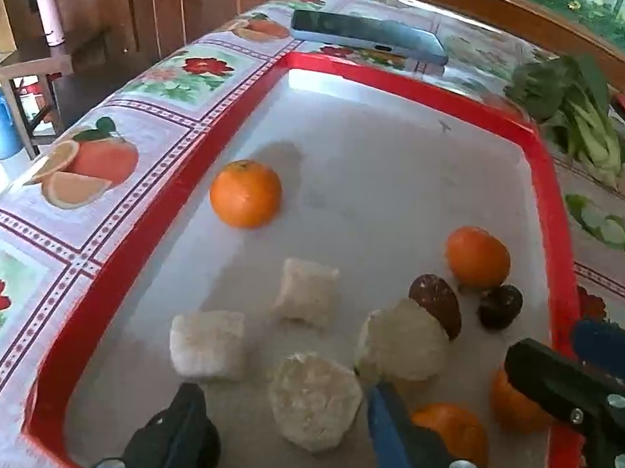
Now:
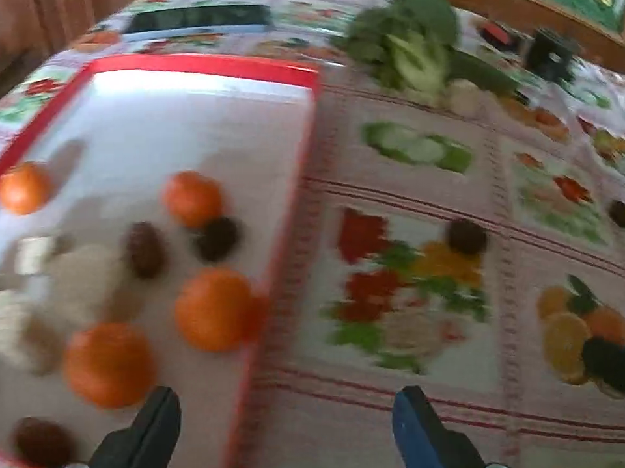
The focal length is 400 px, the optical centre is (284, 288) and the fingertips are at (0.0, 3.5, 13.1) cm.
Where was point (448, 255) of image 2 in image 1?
out of view
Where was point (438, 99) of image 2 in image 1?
[616, 180]
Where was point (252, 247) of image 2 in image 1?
[522, 318]
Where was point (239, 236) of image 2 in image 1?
[521, 307]
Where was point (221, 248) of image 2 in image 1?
[508, 317]
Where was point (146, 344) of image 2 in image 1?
[482, 426]
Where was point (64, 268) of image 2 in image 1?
[387, 321]
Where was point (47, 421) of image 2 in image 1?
out of view
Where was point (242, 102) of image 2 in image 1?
[458, 144]
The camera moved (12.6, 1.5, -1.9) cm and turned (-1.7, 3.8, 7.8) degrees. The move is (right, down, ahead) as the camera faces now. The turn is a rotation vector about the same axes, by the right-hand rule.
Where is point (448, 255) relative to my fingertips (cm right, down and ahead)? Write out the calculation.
Same point in image 1: out of view, so can't triangulate
Depth by eye ≈ 21.2 cm
Right of the camera ≈ 9.2 cm
Down from the camera ≈ -1.9 cm
Offset = (right, down, depth) − fingertips = (9.2, -1.9, 21.2) − (0.0, 3.5, 13.1) = (9.2, -5.4, 8.1) cm
Between the fingers? no
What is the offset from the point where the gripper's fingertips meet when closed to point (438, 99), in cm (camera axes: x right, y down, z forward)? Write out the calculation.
Same point in image 1: (616, 180)
Lens distortion: too large to triangulate
Depth by eye ≈ 27.7 cm
Right of the camera ≈ 12.3 cm
Down from the camera ≈ -15.1 cm
Offset = (right, down, depth) − fingertips = (12.3, -15.1, 27.7) − (0.0, 3.5, 13.1) = (12.3, -18.6, 14.6) cm
Between the fingers? no
